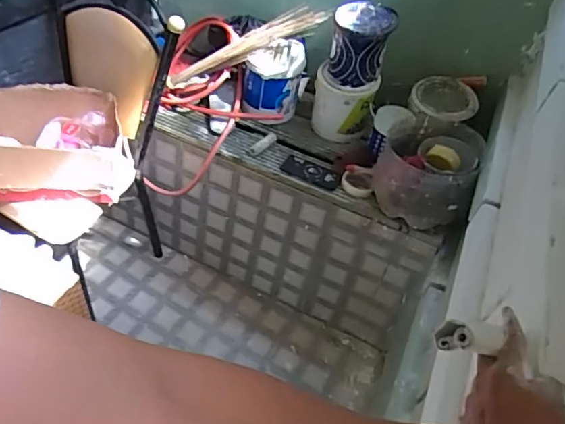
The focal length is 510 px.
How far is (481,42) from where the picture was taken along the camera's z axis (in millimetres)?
1399

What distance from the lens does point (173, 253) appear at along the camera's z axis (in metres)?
1.810

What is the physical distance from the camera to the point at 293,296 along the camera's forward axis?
67.88 inches

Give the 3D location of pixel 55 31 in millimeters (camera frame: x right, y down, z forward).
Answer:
(-603, -479, 1281)

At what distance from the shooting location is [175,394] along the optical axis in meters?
0.274

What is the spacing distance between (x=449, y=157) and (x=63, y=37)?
1046 mm

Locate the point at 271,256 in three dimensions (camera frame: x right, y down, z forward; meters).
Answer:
(-0.041, 0.142, 1.657)

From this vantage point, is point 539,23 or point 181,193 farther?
point 181,193

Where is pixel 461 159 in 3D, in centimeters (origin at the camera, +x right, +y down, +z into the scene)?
(43.6, -13.1, 129.5)

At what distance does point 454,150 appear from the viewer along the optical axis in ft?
4.325

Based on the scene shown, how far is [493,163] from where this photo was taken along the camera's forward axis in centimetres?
118.8

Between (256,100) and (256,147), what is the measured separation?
18.3 centimetres

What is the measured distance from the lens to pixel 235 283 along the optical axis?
1.778 metres

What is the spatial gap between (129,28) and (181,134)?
0.352 meters

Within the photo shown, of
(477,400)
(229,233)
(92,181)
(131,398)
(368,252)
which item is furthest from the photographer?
(229,233)

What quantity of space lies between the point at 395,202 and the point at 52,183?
0.835m

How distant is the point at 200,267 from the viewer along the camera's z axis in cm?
179.2

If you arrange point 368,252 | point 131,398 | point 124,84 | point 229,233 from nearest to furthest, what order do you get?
point 131,398
point 124,84
point 368,252
point 229,233

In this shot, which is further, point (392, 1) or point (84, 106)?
point (392, 1)

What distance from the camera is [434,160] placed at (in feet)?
4.293

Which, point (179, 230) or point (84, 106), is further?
point (179, 230)

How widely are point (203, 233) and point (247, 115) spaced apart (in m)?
0.443

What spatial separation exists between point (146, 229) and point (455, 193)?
1.069m
